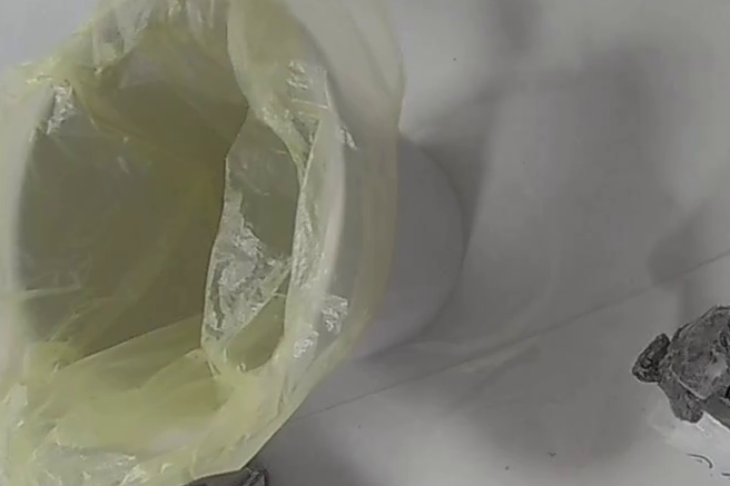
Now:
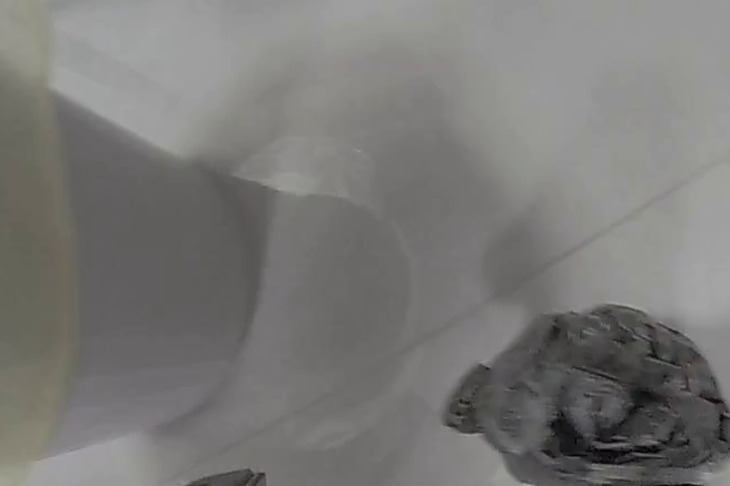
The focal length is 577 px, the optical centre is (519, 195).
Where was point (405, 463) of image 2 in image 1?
[573, 401]
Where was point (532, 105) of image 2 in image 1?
[701, 137]
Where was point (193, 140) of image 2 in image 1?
[418, 127]
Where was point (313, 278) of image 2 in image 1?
[511, 251]
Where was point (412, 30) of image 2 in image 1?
[607, 60]
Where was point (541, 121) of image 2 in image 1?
[706, 151]
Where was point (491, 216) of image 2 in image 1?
[660, 220]
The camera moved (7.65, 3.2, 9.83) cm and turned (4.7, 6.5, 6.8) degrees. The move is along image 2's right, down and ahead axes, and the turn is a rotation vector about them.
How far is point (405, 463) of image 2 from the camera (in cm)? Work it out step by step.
In image 1: (573, 401)
Lens distortion: too large to triangulate
Depth ~ 30.7 cm
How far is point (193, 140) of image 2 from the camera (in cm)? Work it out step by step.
In image 1: (418, 127)
Lens distortion: too large to triangulate
Depth ~ 36.9 cm
